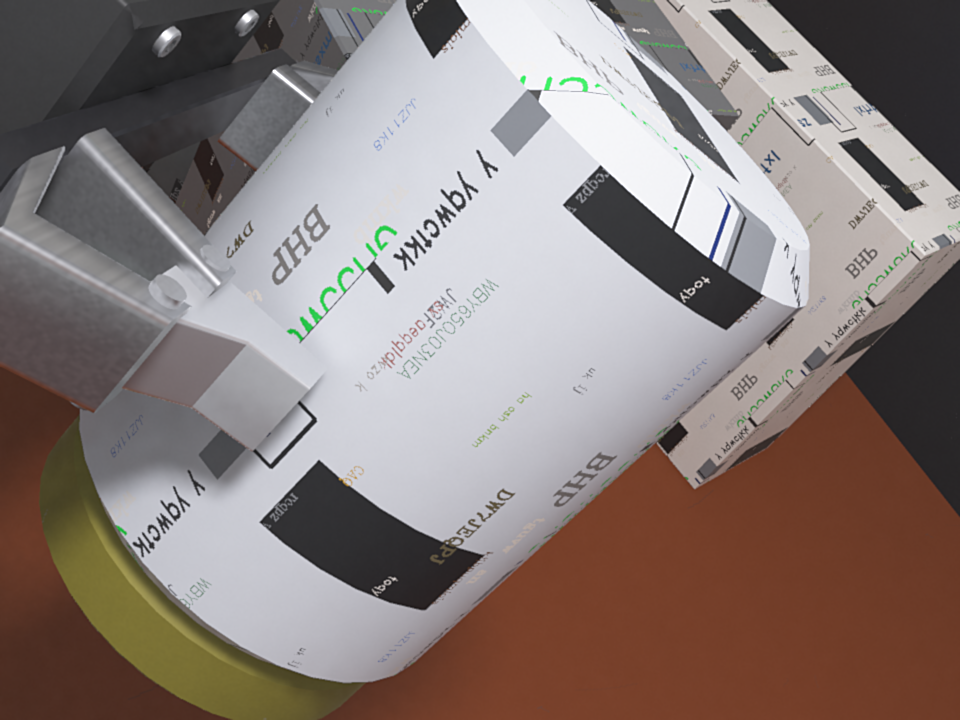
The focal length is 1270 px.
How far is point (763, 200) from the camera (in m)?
0.196
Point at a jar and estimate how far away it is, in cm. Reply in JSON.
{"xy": [458, 341], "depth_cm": 17.3}
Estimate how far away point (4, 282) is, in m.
0.147
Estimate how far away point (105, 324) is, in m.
0.152
